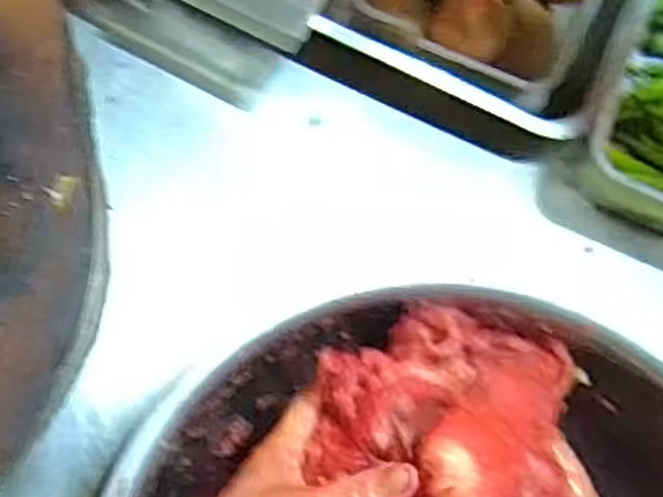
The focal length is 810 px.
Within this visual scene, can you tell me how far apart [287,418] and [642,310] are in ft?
0.941

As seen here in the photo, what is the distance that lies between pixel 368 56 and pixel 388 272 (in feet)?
0.550

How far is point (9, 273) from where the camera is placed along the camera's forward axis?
1.511 feet

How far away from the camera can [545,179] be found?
61.8 cm

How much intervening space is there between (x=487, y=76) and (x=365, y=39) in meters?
0.091

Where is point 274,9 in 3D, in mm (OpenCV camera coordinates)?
(-36, -155, 515)

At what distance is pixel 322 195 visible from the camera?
63.8cm

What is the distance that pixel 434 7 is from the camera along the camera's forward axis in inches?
22.99

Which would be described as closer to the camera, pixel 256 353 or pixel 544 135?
pixel 256 353

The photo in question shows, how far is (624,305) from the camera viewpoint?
2.013ft

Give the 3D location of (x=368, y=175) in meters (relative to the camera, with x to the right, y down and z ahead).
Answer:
(0.027, -0.058, 0.637)

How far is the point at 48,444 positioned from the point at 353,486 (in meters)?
0.236

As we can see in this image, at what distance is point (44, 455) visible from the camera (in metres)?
0.532

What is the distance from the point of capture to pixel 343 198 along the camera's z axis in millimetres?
640

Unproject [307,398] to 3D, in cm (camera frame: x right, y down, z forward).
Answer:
(-1.5, 8.1, 46.1)

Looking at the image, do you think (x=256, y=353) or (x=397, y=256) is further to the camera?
(x=397, y=256)

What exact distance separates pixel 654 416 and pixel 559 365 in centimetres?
6.3

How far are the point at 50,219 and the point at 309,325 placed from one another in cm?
16.6

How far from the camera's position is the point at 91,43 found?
584 millimetres

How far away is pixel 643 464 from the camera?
0.523 meters
